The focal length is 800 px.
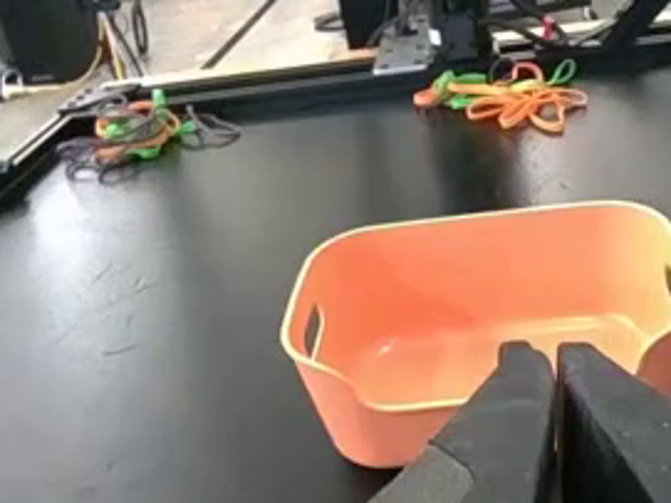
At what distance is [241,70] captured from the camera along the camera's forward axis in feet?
2.637

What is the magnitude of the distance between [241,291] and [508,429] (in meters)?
0.394

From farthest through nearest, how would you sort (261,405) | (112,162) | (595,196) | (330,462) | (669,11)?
(669,11) > (112,162) > (595,196) > (261,405) > (330,462)

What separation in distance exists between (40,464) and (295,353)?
0.145m

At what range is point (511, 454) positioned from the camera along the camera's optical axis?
2.78 inches

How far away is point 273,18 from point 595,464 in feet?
14.284

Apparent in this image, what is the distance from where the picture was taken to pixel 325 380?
0.951 feet

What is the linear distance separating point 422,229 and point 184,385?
0.136 m

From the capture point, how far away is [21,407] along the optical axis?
410 mm

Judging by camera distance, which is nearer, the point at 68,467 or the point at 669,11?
the point at 68,467

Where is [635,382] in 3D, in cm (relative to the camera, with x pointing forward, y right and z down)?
(8.7, 3.4, 1.5)

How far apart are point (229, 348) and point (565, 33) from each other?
1.536 ft

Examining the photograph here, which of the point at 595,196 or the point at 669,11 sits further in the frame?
the point at 669,11

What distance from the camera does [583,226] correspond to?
34.1 centimetres

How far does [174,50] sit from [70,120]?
11.063 feet

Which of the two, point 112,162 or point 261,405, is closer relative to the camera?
point 261,405

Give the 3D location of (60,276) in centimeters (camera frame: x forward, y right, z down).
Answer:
(52.4, -16.3, 1.5)

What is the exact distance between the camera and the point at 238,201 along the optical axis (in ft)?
1.877

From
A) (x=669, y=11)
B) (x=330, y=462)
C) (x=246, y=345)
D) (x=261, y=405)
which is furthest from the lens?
(x=669, y=11)

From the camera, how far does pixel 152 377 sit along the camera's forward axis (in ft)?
1.341

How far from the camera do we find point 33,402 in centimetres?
41.2

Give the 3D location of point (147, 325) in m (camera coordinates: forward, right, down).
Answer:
(0.452, -0.097, 0.039)

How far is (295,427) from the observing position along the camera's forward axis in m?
0.352
